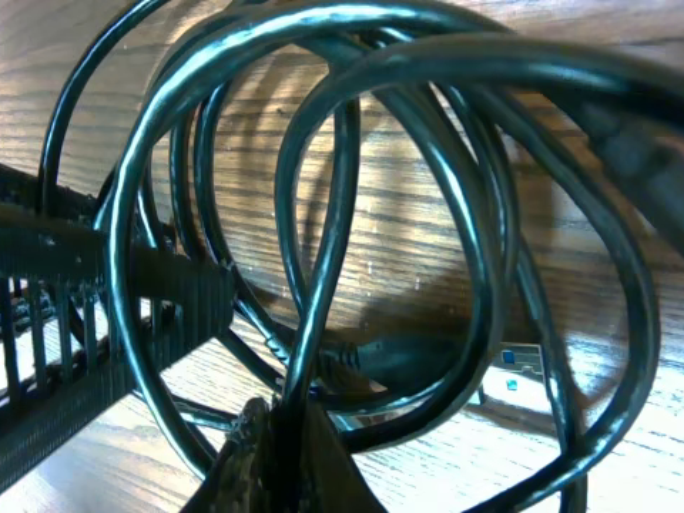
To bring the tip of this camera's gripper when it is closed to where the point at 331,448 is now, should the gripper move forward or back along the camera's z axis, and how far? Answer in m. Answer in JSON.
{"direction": "back", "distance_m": 0.024}

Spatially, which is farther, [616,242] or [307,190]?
[307,190]

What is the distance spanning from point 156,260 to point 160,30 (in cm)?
7.8

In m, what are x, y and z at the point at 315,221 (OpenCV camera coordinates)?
(-0.007, -0.009, 0.126)

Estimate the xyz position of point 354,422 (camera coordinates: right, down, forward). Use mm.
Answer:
(3, 45, 127)

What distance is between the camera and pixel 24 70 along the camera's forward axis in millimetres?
176

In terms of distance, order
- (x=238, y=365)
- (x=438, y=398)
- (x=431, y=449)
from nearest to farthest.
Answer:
(x=438, y=398), (x=431, y=449), (x=238, y=365)

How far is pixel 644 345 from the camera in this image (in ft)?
0.299

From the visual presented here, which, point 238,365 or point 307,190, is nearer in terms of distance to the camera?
point 307,190

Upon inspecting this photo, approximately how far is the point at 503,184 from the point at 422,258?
0.028 metres

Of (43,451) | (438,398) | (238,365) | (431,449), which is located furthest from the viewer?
(238,365)

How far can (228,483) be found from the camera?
0.059m

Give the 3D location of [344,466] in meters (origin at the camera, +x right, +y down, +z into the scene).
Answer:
(0.000, 0.030, 0.066)

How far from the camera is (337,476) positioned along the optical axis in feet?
0.206

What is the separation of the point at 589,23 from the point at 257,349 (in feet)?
0.397

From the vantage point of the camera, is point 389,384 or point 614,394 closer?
point 614,394

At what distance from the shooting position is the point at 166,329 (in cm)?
10.4

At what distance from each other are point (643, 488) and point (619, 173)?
2.71 inches

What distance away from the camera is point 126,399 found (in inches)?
8.46

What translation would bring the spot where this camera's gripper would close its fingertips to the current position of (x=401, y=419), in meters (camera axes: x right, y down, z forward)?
(0.023, 0.005, 0.018)

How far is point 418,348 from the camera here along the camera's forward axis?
0.116m

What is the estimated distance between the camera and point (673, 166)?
7.7 centimetres

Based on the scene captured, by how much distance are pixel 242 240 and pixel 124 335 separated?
2.26 inches

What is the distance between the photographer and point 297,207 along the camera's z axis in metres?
0.127

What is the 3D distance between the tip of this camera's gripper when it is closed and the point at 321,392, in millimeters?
35

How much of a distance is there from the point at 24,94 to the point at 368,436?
0.192 m

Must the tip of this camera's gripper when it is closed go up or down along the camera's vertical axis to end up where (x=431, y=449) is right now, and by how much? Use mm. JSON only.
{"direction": "down", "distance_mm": 18}
